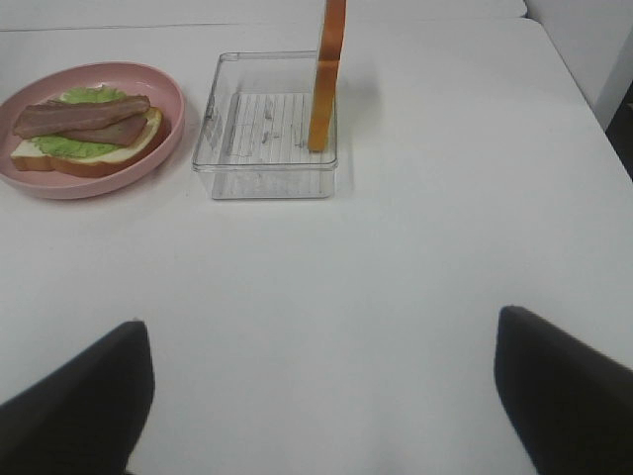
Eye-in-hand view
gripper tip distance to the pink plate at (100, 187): 41 cm.
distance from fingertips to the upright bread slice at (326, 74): 37 cm.
